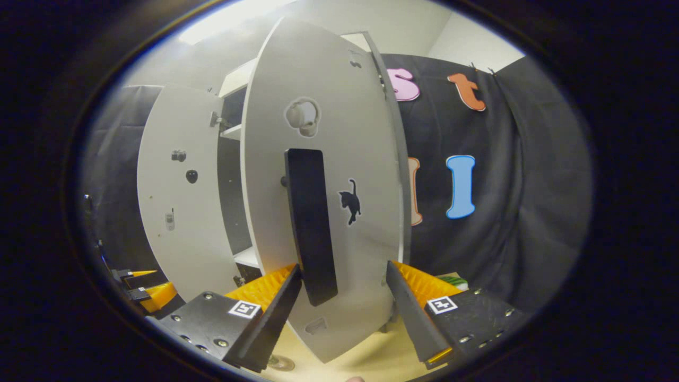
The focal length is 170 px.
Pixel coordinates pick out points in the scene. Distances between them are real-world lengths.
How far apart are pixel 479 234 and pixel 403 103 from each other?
2.177 feet

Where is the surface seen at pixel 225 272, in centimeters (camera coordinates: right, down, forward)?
(-32.8, 25.3, 35.1)

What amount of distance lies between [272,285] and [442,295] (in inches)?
4.58

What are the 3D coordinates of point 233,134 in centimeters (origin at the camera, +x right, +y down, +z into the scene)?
(-31.6, -20.4, 40.1)

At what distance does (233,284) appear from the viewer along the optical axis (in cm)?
36.7

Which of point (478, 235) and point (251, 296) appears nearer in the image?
point (251, 296)

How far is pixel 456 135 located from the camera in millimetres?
493

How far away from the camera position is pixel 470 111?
17.95 inches

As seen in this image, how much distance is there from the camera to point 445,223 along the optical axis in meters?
0.539

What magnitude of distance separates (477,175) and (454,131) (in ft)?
0.681

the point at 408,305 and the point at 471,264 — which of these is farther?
the point at 471,264

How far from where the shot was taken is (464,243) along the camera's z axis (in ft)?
1.692

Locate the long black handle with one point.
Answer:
(310, 223)

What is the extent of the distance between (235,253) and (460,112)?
1.003 meters

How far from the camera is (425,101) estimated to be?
0.510 metres

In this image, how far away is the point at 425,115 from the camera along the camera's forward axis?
0.520 meters

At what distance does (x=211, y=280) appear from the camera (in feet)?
0.951

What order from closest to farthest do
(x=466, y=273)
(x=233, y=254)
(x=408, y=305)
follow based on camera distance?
1. (x=408, y=305)
2. (x=233, y=254)
3. (x=466, y=273)
